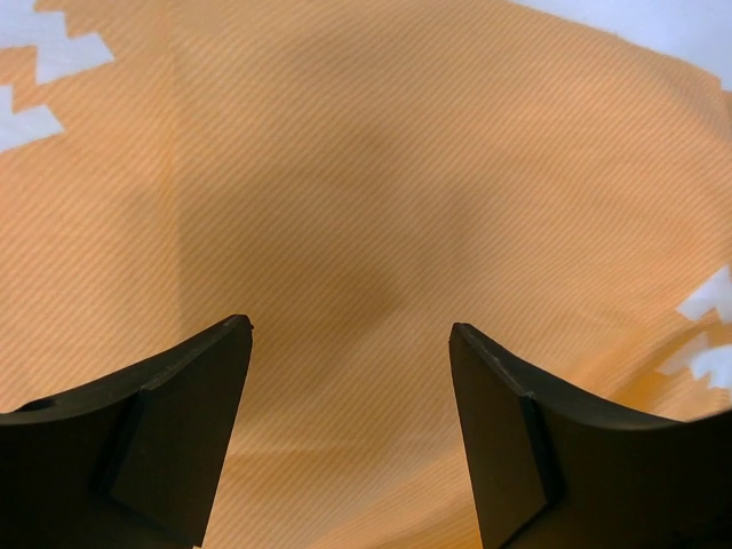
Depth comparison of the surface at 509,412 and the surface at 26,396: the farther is the surface at 26,396.
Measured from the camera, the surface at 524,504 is 79 millimeters away.
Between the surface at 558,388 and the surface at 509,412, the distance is 11 millimeters.
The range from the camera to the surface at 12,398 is 153 millimeters.
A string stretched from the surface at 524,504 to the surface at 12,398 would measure 168 millimeters.
